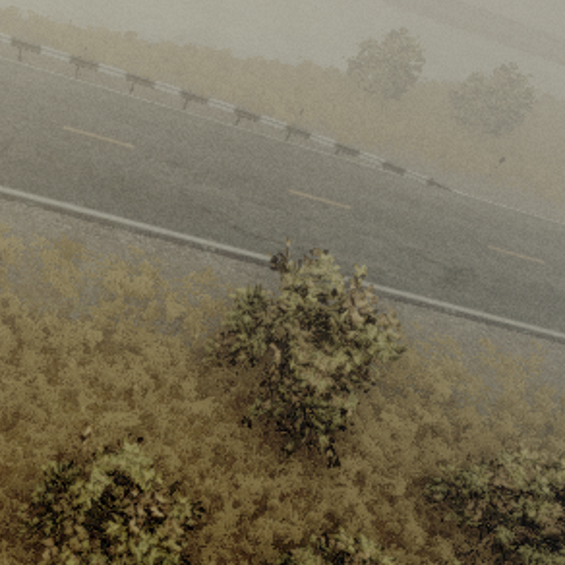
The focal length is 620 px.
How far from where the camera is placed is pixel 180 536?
27.1ft

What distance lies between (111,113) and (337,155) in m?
8.98

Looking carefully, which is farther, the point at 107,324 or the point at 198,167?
the point at 198,167

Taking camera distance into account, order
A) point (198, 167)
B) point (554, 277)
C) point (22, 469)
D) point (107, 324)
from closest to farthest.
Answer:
point (22, 469) < point (107, 324) < point (198, 167) < point (554, 277)

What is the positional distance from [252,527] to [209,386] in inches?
116

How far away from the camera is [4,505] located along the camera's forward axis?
9.31 metres

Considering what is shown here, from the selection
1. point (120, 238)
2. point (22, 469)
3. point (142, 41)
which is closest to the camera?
point (22, 469)

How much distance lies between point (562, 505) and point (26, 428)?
954 cm

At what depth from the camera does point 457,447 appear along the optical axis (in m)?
15.7

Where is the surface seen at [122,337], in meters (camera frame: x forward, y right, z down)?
(13.26, -3.58, 1.19)

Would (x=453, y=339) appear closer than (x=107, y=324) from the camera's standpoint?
No

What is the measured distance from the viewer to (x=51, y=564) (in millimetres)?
7969

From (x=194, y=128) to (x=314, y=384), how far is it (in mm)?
12473

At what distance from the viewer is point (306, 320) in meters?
12.1

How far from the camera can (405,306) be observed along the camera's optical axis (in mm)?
18599

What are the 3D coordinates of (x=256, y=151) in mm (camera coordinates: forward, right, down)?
(21471, -1057, -4580)

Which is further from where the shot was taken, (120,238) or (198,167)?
(198,167)

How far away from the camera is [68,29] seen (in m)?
22.8

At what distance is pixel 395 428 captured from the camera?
48.7ft

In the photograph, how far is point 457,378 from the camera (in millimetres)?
17070
